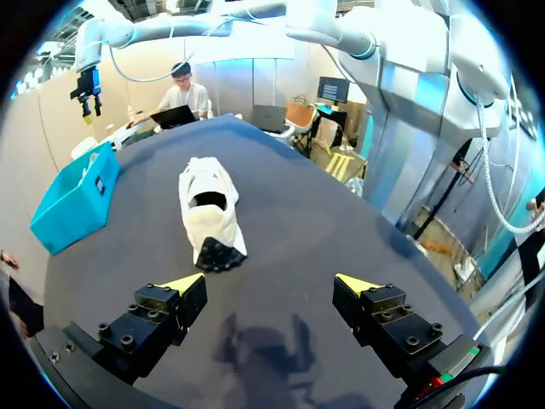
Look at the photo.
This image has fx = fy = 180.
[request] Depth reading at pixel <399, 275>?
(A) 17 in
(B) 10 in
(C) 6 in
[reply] B
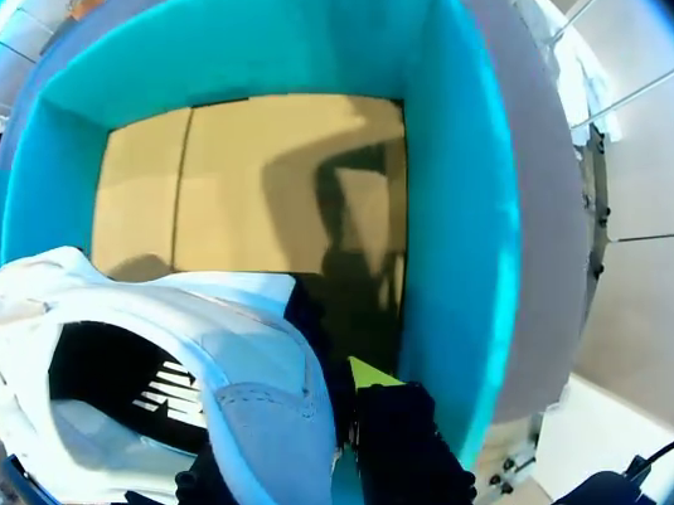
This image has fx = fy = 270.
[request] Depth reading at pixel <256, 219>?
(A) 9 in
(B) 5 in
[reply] A
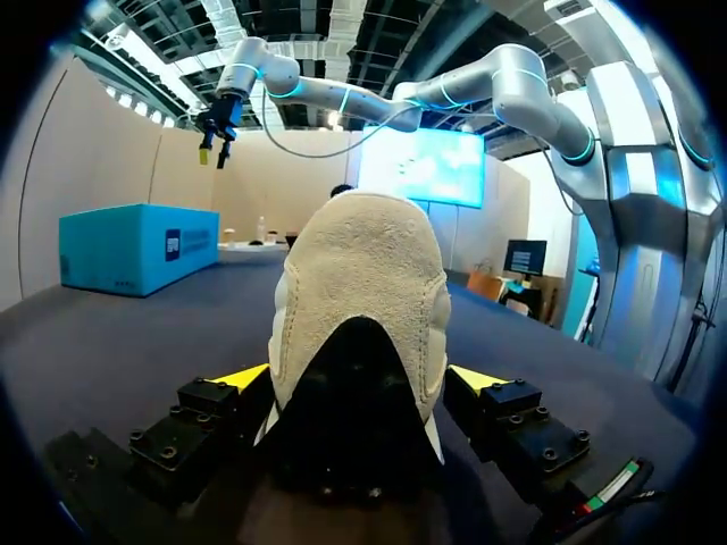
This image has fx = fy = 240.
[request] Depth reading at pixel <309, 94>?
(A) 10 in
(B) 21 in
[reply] B
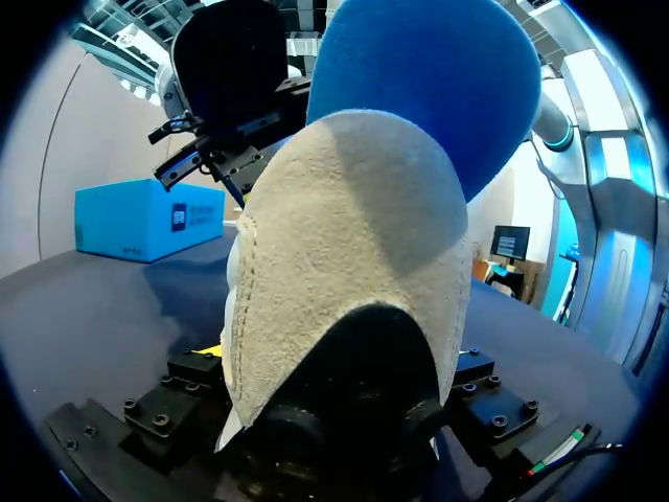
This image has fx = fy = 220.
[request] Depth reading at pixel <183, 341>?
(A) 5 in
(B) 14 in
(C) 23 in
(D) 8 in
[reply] A
